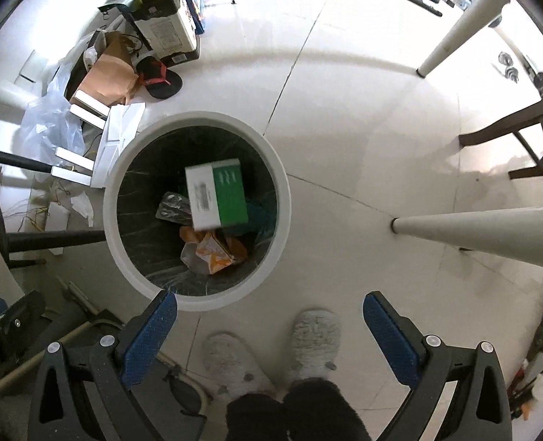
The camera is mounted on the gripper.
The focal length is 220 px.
From the lens, the surface at (285,185) is about 0.258 m away.
The surface at (144,65) lies at roughly 0.500 m from the camera.
The surface at (371,323) is at a depth of 0.094 m.
